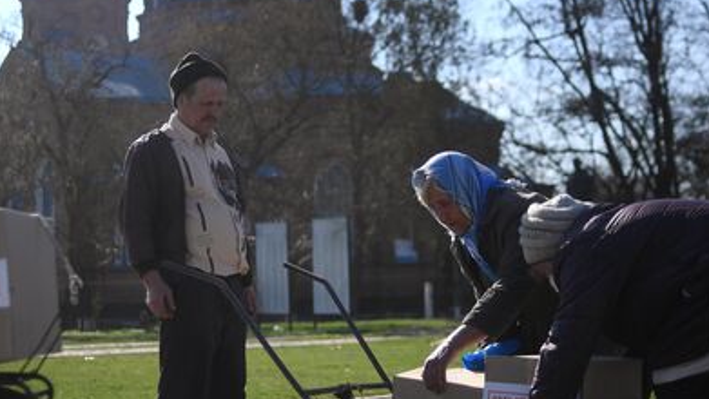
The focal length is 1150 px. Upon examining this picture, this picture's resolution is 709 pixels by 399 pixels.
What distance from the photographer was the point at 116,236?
40.9 metres

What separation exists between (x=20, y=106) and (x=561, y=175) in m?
17.2

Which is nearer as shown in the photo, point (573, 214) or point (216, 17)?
point (573, 214)

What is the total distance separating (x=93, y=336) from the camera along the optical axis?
2573cm

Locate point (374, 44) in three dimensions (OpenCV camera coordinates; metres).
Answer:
(0.70, -5.56, 41.67)

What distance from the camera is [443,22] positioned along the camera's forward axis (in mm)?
40518

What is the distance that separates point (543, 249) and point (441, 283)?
43.3 m

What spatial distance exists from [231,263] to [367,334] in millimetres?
19797

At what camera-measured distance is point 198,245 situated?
5290mm

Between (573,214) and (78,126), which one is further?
(78,126)

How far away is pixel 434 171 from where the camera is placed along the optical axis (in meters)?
4.78

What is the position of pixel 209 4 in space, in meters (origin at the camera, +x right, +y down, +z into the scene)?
(-6.50, -8.74, 51.57)

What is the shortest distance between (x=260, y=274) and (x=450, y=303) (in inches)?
631

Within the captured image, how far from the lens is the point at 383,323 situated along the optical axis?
31.2 metres

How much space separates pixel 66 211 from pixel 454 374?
3541cm

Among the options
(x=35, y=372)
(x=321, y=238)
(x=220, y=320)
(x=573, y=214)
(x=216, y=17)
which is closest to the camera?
(x=35, y=372)

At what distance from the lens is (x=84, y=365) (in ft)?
49.5

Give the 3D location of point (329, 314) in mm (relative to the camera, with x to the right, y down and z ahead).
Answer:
(-814, 3686, 36966)

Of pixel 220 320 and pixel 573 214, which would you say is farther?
pixel 220 320

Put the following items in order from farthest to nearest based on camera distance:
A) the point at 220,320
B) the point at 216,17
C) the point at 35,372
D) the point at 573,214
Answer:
the point at 216,17, the point at 220,320, the point at 573,214, the point at 35,372

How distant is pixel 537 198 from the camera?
4.95 metres

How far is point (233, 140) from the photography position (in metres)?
41.2

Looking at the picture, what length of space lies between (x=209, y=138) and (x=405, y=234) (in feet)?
136
